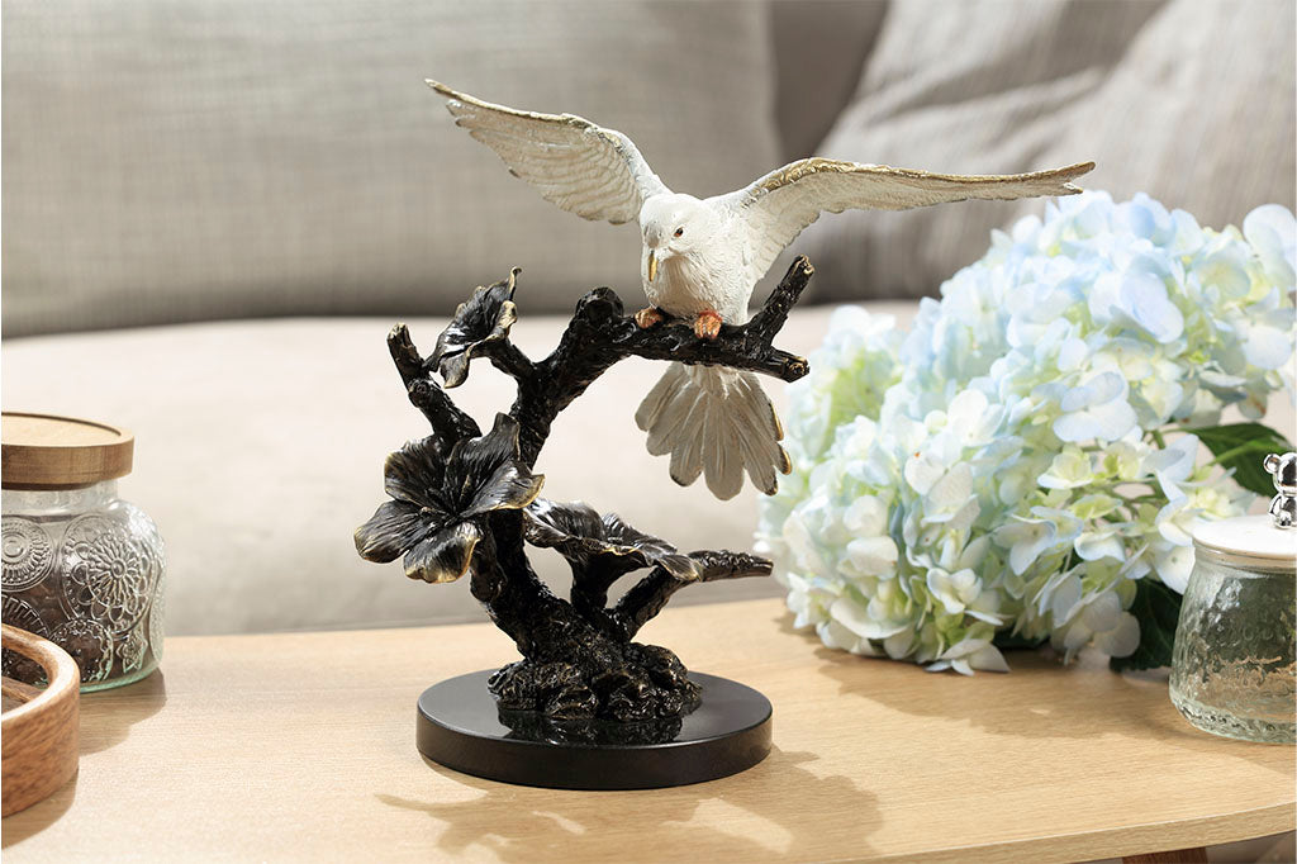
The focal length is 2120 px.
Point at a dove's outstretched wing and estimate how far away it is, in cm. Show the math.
Location: (868, 191)
Edge pixels: (731, 204), (1093, 165)
Size in the image = sqrt((1093 - 731)**2 + (204 - 165)**2) = 364 px
Physical size ~ 15.2 cm
Distance = focal length * physical size / size in the image = 2120 * 15.2 / 364 = 88.5 cm
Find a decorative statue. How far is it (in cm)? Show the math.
Location: (688, 419)
Edge pixels: (506, 777), (698, 202)
Size in the image = sqrt((698 - 506)**2 + (777 - 202)**2) = 606 px
Physical size ~ 25.7 cm
Distance = focal length * physical size / size in the image = 2120 * 25.7 / 606 = 89.9 cm
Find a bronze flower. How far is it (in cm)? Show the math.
Location: (446, 501)
Edge pixels: (367, 559), (517, 444)
Size in the image = sqrt((517 - 367)**2 + (559 - 444)**2) = 189 px
Physical size ~ 7.8 cm
Distance = focal length * physical size / size in the image = 2120 * 7.8 / 189 = 87.5 cm
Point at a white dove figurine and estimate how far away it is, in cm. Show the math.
Location: (708, 262)
Edge pixels: (433, 86), (1077, 190)
Size in the image = sqrt((1077 - 433)**2 + (190 - 86)**2) = 652 px
Physical size ~ 27.8 cm
Distance = focal length * physical size / size in the image = 2120 * 27.8 / 652 = 90.4 cm
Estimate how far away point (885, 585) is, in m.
1.04
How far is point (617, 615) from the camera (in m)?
0.94
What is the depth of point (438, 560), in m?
0.84
